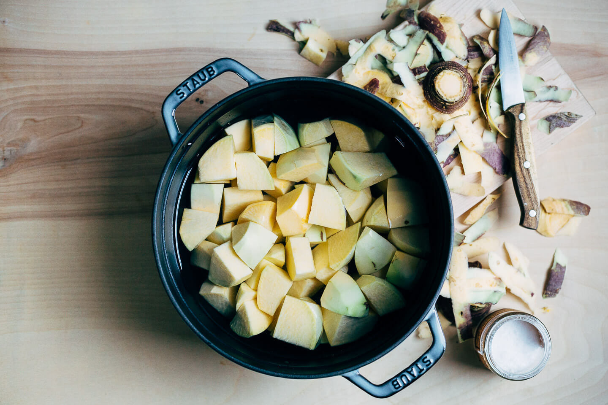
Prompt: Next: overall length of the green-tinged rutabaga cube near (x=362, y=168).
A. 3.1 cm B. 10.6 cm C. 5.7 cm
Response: C. 5.7 cm

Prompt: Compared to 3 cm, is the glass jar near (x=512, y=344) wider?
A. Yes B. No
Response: A. Yes

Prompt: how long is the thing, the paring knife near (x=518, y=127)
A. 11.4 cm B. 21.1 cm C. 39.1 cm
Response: B. 21.1 cm

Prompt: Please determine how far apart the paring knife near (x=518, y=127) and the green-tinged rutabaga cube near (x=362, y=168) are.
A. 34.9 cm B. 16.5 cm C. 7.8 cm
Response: B. 16.5 cm

